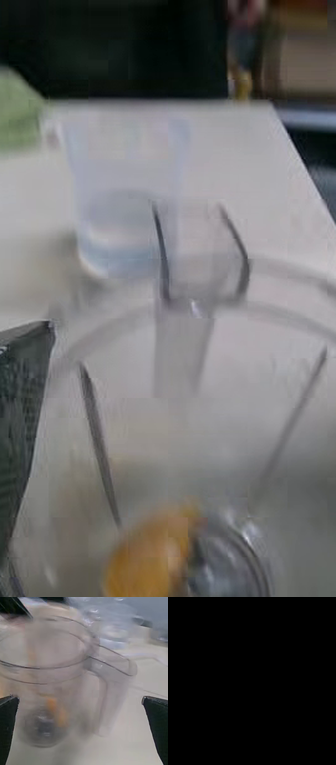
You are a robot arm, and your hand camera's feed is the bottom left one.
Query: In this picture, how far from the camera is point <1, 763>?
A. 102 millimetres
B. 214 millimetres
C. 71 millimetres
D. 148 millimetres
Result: C
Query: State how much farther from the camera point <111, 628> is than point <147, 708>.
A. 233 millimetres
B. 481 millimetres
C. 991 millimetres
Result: B
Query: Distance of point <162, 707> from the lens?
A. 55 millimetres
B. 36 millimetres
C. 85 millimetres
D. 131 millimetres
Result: C
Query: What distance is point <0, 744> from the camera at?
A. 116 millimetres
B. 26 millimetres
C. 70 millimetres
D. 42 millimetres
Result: C
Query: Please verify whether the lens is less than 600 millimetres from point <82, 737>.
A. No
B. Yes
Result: B
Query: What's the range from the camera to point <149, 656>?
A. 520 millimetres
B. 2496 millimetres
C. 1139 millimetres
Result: A
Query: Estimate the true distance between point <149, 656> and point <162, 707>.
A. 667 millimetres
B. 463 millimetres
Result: B
